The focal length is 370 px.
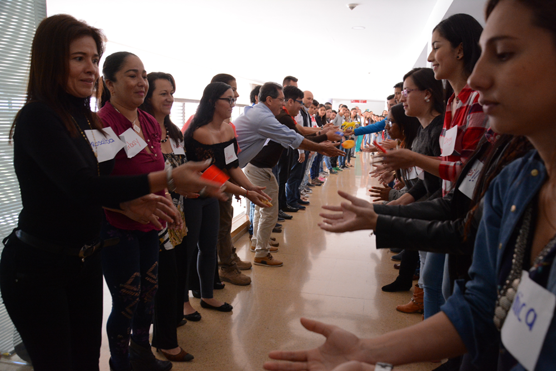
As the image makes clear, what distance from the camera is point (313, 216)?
19.2 feet

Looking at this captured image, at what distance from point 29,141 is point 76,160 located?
148mm

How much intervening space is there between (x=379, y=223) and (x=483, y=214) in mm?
338

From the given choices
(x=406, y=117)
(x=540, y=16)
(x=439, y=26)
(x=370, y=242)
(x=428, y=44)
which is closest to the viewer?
(x=540, y=16)

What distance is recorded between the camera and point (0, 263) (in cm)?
130

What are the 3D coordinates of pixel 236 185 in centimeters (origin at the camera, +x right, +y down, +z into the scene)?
(-31, 0, 273)

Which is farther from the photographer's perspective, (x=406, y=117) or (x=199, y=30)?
(x=199, y=30)

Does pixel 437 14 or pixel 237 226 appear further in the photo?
pixel 437 14

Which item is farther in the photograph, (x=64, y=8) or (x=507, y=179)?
(x=64, y=8)

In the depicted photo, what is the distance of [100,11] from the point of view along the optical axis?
5.41 m

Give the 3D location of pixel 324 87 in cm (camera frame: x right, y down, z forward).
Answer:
(263, -550, 2055)

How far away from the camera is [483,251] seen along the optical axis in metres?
0.85

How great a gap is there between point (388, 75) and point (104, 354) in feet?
48.0

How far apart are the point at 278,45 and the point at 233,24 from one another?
228cm

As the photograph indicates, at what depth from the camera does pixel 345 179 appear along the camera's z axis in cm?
959

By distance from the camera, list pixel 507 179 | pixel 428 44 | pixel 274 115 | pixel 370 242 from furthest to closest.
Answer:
1. pixel 428 44
2. pixel 370 242
3. pixel 274 115
4. pixel 507 179

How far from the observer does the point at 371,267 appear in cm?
386

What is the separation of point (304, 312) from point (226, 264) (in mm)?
864

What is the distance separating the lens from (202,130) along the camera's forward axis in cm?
264

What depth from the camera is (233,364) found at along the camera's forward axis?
2215 mm

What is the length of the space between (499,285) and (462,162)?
110cm

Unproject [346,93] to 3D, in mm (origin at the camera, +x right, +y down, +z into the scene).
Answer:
(4715, -6299, 25234)

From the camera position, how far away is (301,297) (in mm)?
3115
